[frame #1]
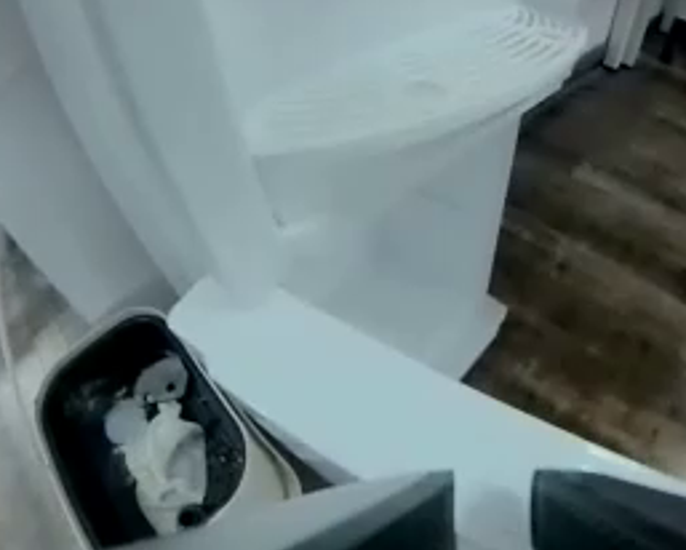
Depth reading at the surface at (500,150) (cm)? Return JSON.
{"estimate_cm": 35.3}
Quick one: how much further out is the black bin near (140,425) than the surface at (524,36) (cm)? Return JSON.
{"estimate_cm": 25.0}
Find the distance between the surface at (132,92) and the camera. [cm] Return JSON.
{"estimate_cm": 9.4}
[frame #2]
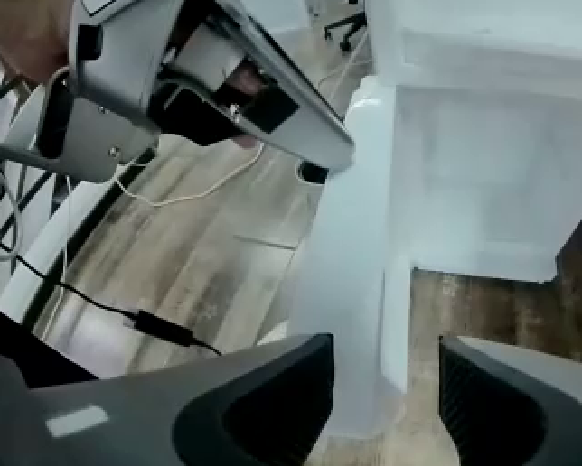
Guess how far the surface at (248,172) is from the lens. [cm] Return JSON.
{"estimate_cm": 91.2}
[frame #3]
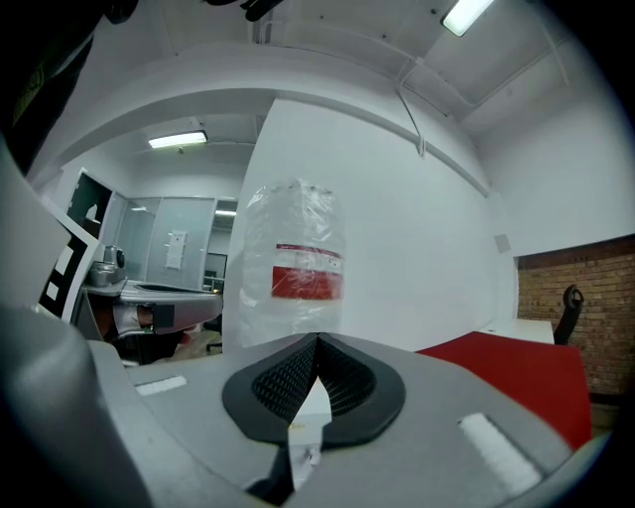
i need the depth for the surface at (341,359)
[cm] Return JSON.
{"estimate_cm": 7.6}
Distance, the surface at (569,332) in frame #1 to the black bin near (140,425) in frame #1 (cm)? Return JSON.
{"estimate_cm": 59.1}
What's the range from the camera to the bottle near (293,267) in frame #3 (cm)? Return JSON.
{"estimate_cm": 25.9}
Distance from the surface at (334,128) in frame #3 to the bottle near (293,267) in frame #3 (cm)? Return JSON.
{"estimate_cm": 76.8}
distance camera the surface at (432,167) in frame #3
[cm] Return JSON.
{"estimate_cm": 78.5}
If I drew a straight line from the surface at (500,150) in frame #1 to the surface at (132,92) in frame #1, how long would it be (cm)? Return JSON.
{"estimate_cm": 33.6}
